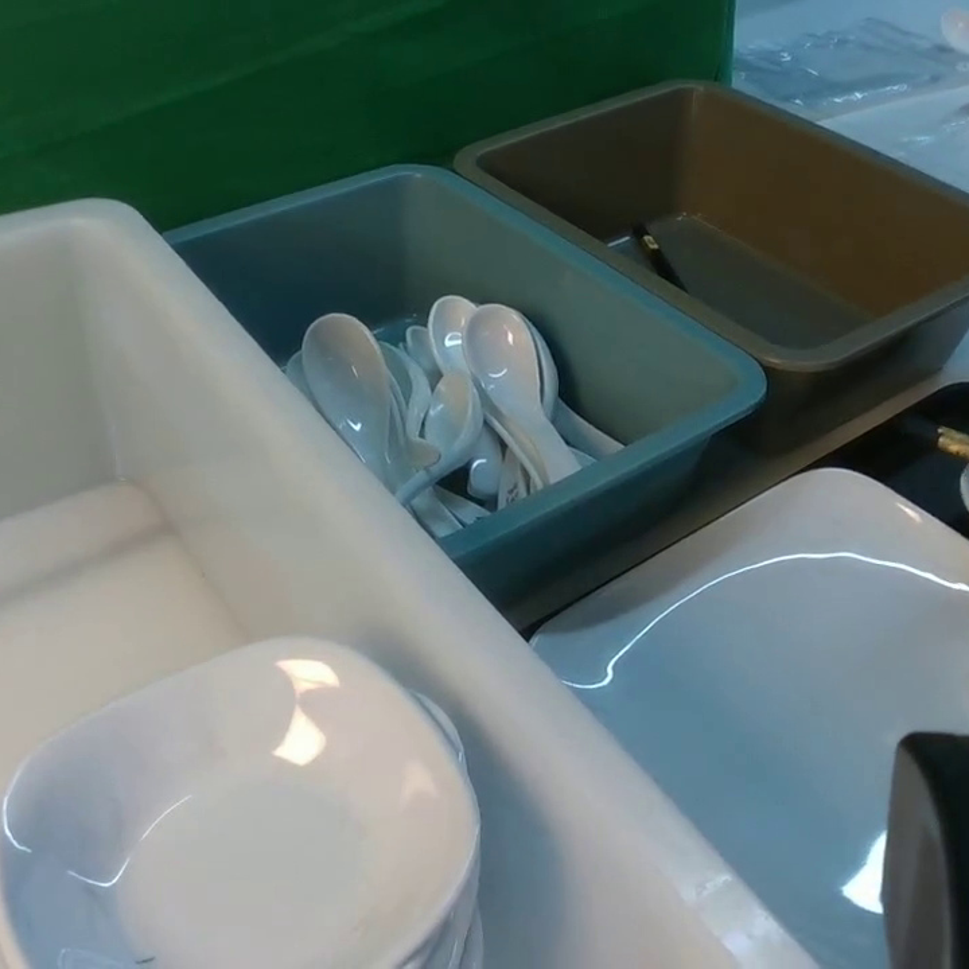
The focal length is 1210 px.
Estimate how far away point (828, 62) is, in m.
1.124
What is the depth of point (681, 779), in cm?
51.1
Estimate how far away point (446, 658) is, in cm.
38.4
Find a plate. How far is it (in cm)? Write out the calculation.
Position in the image: (234, 825)
Edge pixels: (0, 803), (474, 803)
Span in pixels = 474 - 0 = 474 px
Actual span ≈ 13.0 cm
Depth = focal length * actual span / span in pixels = 1210 * 13.0 / 474 = 33.2 cm
